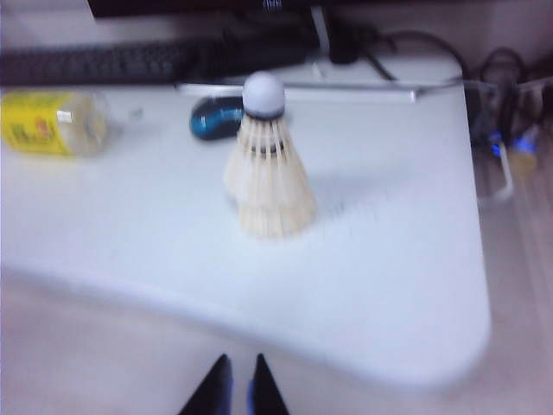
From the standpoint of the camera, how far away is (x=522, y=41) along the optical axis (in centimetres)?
50.1

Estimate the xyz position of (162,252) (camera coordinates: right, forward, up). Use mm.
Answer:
(-88, 292, -34)

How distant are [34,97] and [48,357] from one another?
26.3 centimetres

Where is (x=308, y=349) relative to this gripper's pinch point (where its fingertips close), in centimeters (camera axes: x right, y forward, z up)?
(2.4, 13.0, -4.5)

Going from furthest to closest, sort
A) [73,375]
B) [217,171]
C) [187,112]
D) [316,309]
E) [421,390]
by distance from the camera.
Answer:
1. [187,112]
2. [217,171]
3. [73,375]
4. [316,309]
5. [421,390]

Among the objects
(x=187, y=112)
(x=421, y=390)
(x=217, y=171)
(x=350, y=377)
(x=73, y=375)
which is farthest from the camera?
(x=187, y=112)

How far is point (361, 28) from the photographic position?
0.541 metres

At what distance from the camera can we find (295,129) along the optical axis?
412 mm

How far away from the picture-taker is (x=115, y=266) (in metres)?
0.286

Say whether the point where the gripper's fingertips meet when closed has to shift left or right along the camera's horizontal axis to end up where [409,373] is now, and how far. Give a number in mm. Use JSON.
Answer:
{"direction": "right", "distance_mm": 75}

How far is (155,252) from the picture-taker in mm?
293

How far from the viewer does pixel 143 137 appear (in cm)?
43.9

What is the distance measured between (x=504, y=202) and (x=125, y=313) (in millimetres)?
356

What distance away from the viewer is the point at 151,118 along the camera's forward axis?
475 millimetres

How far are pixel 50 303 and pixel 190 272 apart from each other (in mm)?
160

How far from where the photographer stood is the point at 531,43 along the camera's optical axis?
499 mm

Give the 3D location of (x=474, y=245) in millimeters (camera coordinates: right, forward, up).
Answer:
(128, 261, -26)

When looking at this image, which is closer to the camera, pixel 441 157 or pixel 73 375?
pixel 73 375

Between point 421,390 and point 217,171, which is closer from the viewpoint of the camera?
point 421,390

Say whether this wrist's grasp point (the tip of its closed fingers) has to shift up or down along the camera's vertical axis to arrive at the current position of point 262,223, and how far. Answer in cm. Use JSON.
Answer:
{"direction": "up", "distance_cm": 2.5}

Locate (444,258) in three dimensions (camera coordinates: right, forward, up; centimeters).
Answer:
(10.6, 25.5, -3.4)

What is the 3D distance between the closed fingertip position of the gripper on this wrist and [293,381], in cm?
18.8

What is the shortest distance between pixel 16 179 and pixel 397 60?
465mm

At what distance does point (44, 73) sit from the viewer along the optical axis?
1.898 feet

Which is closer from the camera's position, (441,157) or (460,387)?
(460,387)

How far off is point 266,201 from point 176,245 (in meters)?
0.079

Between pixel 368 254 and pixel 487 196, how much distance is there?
0.185 meters
